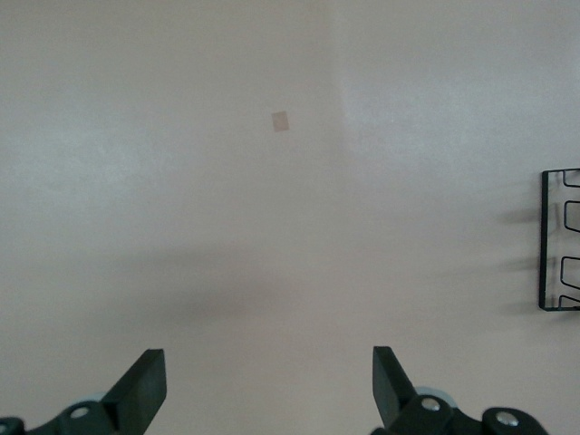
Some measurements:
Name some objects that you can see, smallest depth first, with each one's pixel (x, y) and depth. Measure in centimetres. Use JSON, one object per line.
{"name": "beige square sticker", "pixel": [280, 120], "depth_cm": 55.6}
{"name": "black metal wire rack", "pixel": [559, 287], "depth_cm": 56.8}

